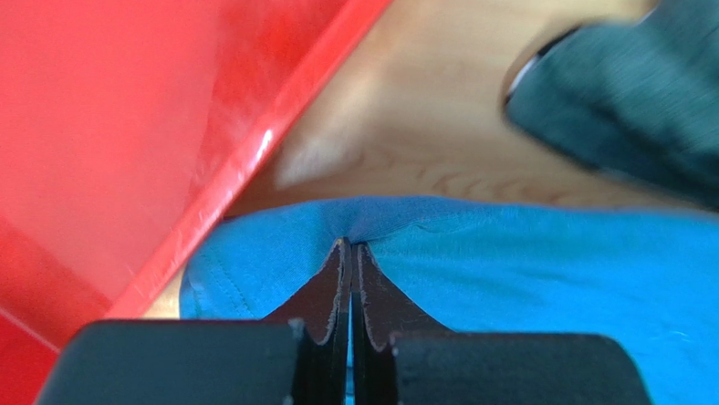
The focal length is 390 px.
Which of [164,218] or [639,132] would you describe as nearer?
[639,132]

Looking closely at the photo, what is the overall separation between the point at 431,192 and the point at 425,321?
0.180 m

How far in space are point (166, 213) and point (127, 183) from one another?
0.031 metres

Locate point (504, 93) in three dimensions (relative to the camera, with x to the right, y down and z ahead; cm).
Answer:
(8.9, -6.7, 24.3)

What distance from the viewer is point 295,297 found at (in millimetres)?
89

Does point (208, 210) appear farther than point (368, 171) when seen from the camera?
No

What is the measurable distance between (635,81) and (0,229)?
1.312 ft

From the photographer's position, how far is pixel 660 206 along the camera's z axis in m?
0.255

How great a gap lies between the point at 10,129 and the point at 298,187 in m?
0.187

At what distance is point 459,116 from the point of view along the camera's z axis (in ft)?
0.805

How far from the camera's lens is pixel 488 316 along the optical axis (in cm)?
25.2

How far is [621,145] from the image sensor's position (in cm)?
23.2

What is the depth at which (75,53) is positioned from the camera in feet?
0.779

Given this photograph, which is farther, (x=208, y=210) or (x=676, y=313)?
(x=676, y=313)

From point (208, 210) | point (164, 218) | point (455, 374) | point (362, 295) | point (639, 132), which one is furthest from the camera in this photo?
point (164, 218)

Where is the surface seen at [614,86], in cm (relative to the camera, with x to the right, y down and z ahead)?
(14.2, -6.5, 21.9)

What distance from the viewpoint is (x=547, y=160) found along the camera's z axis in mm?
250

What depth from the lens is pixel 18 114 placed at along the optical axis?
0.799 feet

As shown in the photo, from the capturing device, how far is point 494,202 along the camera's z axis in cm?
25.4

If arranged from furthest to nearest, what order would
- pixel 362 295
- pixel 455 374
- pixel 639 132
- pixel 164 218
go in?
pixel 164 218, pixel 639 132, pixel 362 295, pixel 455 374

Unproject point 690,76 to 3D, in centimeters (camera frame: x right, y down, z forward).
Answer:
(16.8, -6.4, 20.0)

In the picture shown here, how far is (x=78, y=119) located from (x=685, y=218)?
14.83 inches

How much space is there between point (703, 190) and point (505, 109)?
127 mm
